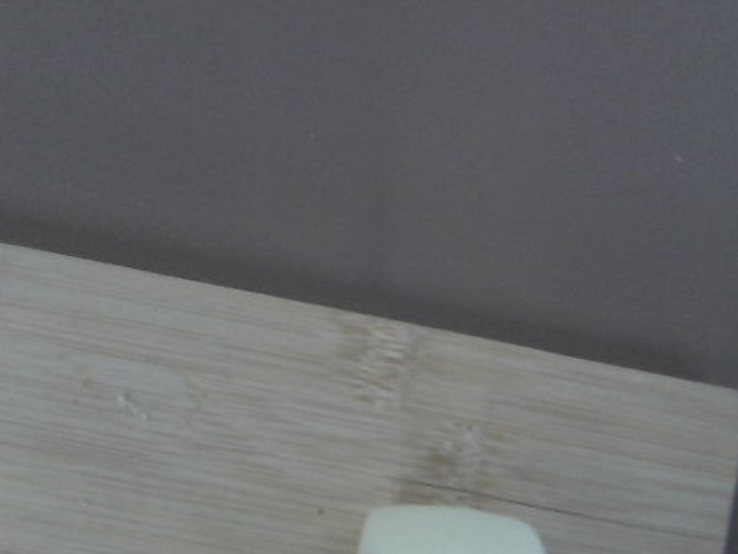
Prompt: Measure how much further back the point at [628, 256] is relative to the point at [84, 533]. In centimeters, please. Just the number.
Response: 2.6

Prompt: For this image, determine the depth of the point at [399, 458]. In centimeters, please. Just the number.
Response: 16.3

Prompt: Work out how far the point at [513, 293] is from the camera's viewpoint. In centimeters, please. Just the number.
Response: 18.5

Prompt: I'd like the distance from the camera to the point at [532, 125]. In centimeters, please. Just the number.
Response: 18.8

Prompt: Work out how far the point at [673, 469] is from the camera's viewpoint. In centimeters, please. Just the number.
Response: 16.5

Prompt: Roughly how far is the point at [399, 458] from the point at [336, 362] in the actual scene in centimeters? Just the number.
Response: 2.5

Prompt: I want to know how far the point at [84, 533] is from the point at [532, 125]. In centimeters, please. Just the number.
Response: 14.1

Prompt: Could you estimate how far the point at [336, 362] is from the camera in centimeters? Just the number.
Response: 16.5

